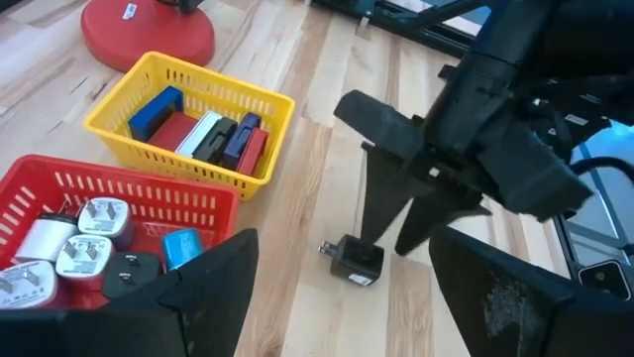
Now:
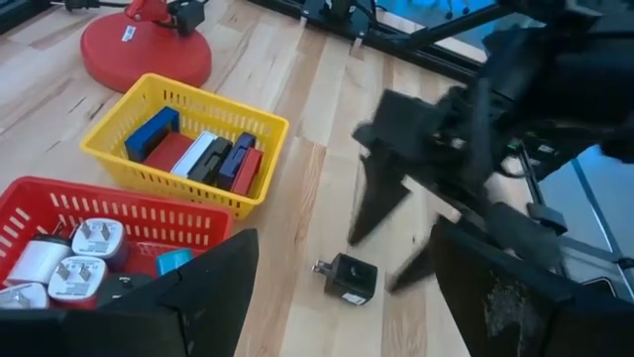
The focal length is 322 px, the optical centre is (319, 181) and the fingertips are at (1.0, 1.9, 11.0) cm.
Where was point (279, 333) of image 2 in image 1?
[286, 312]
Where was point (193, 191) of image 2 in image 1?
[198, 171]
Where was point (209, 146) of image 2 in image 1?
[214, 126]
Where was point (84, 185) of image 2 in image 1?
[89, 164]
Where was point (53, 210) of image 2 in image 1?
[59, 189]
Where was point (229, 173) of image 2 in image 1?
[234, 153]
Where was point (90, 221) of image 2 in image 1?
[95, 200]
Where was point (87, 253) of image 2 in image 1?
[93, 232]
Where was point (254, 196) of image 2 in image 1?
[259, 176]
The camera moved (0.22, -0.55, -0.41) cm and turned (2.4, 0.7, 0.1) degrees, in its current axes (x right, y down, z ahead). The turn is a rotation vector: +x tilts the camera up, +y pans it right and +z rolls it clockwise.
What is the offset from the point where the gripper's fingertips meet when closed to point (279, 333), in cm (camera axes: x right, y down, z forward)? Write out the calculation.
Same point in image 1: (286, 312)
Lens distortion: small
With the camera's turn undone = (286, 312) rotated by (-2.4, -0.7, -0.1) degrees = (282, 328)
Shift in y = 328 - 333 = -5 px, too small to triangulate
Depth ≈ 26.7 cm
Right of the camera = (x - centre x) × depth / focal length = (279 - 319) × 26.7 / 322 = -3.3 cm
Down from the camera = (y - centre y) × depth / focal length = (333 - 181) × 26.7 / 322 = 12.6 cm
Offset = (right, down, depth) - fingertips = (-3.3, 12.6, 26.7) - (1.0, 1.9, 11.0) = (-4.3, 10.7, 15.7) cm
Between the fingers? no
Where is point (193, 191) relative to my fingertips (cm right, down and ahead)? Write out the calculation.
Same point in image 1: (198, 171)
Lens distortion: small
With the camera's turn undone = (198, 171) rotated by (-2.4, -0.7, -0.1) degrees = (194, 185)
Shift in y = 185 - 191 = -6 px, too small to triangulate
Depth ≈ 27.3 cm
Right of the camera = (x - centre x) × depth / focal length = (193 - 319) × 27.3 / 322 = -10.7 cm
Down from the camera = (y - centre y) × depth / focal length = (191 - 181) × 27.3 / 322 = 0.8 cm
Offset = (right, down, depth) - fingertips = (-10.7, 0.8, 27.3) - (1.0, 1.9, 11.0) = (-11.7, -1.1, 16.3) cm
Between the fingers? no
